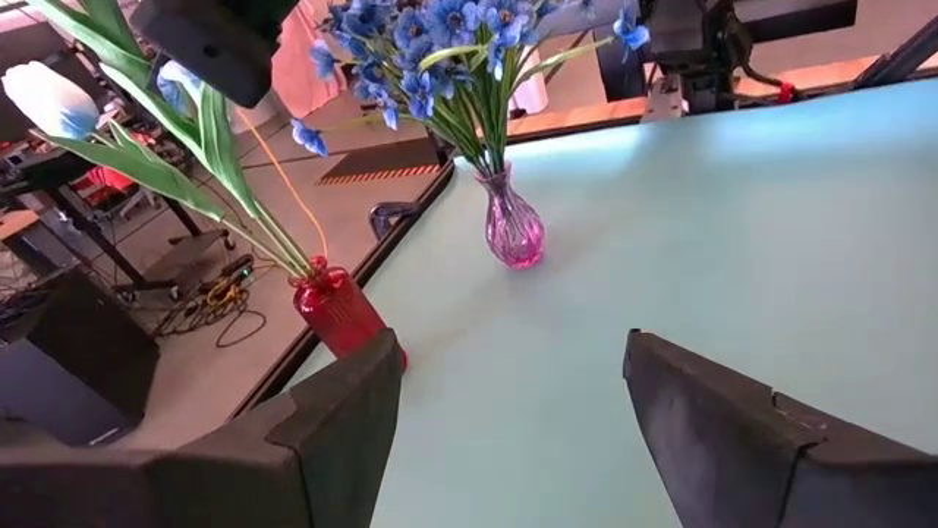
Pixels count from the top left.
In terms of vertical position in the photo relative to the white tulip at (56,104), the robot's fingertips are further down.
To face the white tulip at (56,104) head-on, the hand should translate 23.6 cm to the left and 5.2 cm up.
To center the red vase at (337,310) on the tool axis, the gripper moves 12.2 cm to the left and 10.9 cm down.
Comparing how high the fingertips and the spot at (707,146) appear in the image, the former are lower.
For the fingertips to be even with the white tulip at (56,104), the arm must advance 17.1 cm.
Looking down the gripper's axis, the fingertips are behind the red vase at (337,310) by 25.6 cm.
